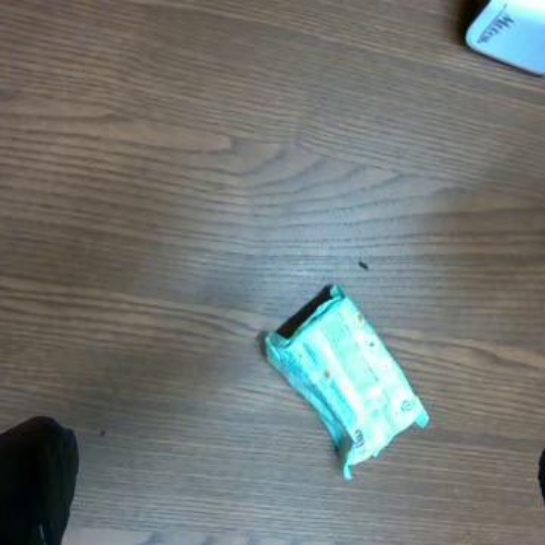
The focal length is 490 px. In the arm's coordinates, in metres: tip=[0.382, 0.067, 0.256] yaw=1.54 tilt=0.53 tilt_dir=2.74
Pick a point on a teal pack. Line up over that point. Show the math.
Teal pack: pixel (335, 362)
Going straight down, the gripper lands at: (229, 333)
Error right in the image ≈ 0.071 m
Error up in the image ≈ -0.018 m
Image right, in the arm's axes = (cos(yaw), sin(yaw)) = (cos(1.54), sin(1.54)) = (0.031, 1.000)
Image up, in the arm's axes = (-sin(yaw), cos(yaw)) = (-1.000, 0.031)
Move = error right × image right + error up × image up = 0.071 × (0.031, 1.000) + (-0.018) × (-1.000, 0.031) = (0.020, 0.070) m
Target = tip + move = (0.382, 0.067) + (0.020, 0.070) = (0.402, 0.137) m
Length of the move = √(0.020² + 0.070²) = 0.073 m
Already lined up (within 0.02 m)? 0.073 ≥ 0.02, so no
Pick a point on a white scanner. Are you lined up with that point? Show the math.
White scanner: pixel (536, 35)
Going straight down, the gripper lands at: (229, 333)
Error right in the image ≈ 0.217 m
Error up in the image ≈ 0.219 m
Image right, in the arm's axes = (cos(yaw), sin(yaw)) = (cos(1.54), sin(1.54)) = (0.031, 1.000)
Image up, in the arm's axes = (-sin(yaw), cos(yaw)) = (-1.000, 0.031)
Move = error right × image right + error up × image up = 0.217 × (0.031, 1.000) + 0.219 × (-1.000, 0.031) = (-0.212, 0.224) m
Target = tip + move = (0.382, 0.067) + (-0.212, 0.224) = (0.170, 0.291) m
Length of the move = √((-0.212)² + 0.224²) = 0.308 m
Lined up (within 0.02 m)? 0.308 ≥ 0.02, so no
